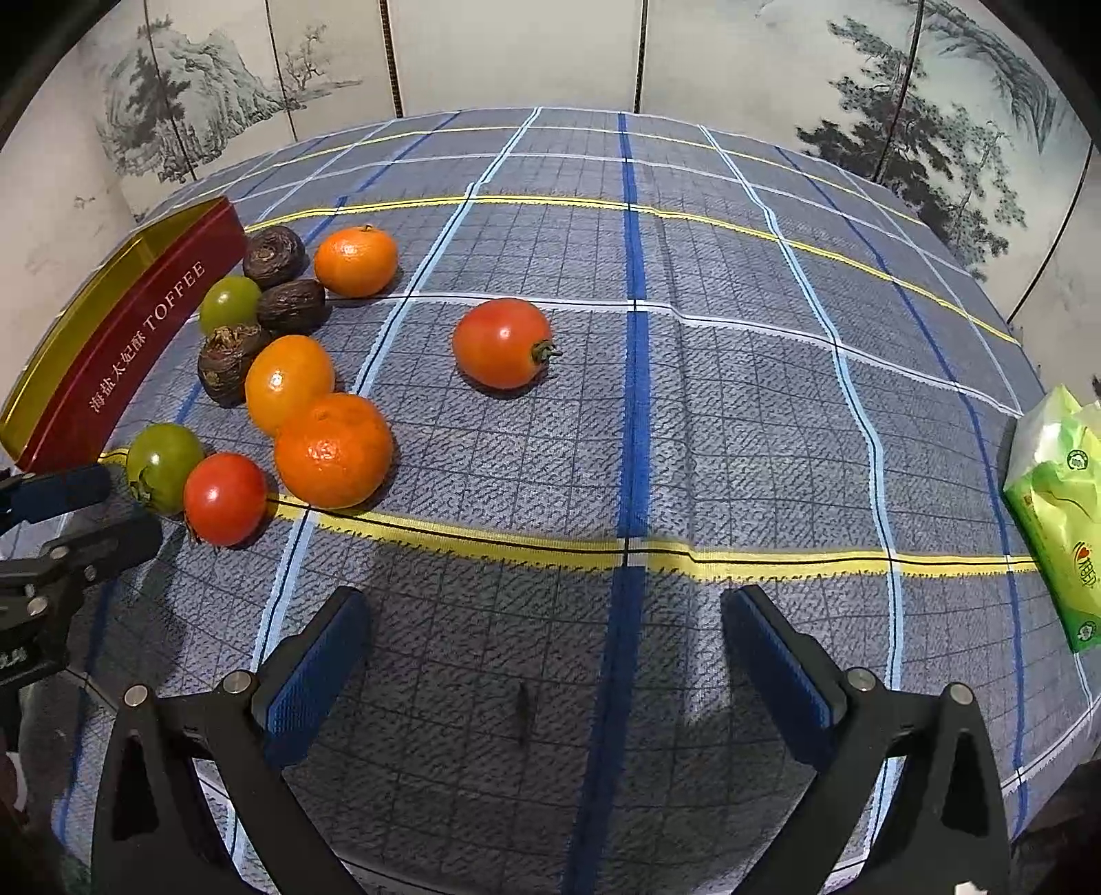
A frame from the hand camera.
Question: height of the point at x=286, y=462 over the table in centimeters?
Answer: 2.4

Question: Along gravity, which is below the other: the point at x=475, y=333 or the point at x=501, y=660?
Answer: point at x=501, y=660

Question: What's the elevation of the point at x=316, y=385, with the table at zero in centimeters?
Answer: 2.1

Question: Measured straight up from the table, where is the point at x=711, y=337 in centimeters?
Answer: 0.0

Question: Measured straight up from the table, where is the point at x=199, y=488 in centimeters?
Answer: 2.6

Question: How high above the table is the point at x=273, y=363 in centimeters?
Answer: 3.0

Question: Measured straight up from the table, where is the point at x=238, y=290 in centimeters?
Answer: 2.9

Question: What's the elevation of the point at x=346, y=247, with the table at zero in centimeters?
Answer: 3.0

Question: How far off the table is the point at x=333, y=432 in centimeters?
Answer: 2.7

